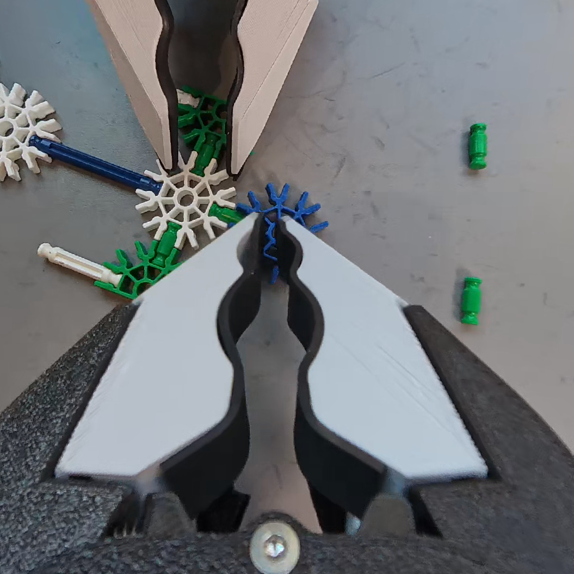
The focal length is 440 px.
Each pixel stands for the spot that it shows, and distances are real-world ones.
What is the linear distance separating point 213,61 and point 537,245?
0.15 meters

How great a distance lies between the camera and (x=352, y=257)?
0.17m

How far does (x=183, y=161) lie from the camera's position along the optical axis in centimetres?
16.8

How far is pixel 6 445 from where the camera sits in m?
0.07

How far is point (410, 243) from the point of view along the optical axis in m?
0.17

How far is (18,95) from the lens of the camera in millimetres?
167

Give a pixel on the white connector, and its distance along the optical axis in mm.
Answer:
(186, 200), 170 mm

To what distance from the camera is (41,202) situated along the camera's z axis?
16.8cm

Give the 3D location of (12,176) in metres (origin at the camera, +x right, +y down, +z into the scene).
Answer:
(-0.107, -0.043, 0.164)

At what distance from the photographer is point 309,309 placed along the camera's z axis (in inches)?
3.94

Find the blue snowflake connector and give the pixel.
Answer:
(283,209)

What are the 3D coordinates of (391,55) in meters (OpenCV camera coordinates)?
(0.043, -0.097, 0.180)

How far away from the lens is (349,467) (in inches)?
2.73
